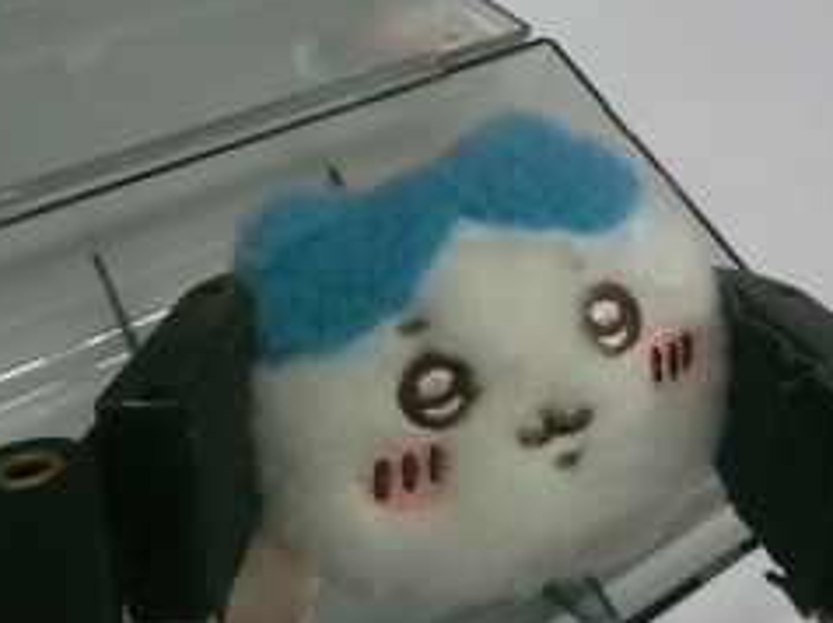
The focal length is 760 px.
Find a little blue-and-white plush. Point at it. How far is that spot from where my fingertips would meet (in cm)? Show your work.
Where the fingertips would meet: at (481, 348), depth ≈ 11.4 cm
Little blue-and-white plush: at (491, 369), depth ≈ 7.4 cm
Forward = object depth − fingertip depth = 7.4 − 11.4 = -4.0 cm
Right of the fingertips ≈ -0.2 cm
Down from the fingertips ≈ -0.1 cm
Total distance = √(forward² + right² + down²) = √((-4.0)² + (-0.2)² + (-0.1)²) = 4.0 cm
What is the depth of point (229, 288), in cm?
8.2
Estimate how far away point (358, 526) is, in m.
0.074
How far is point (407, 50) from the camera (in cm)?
24.7
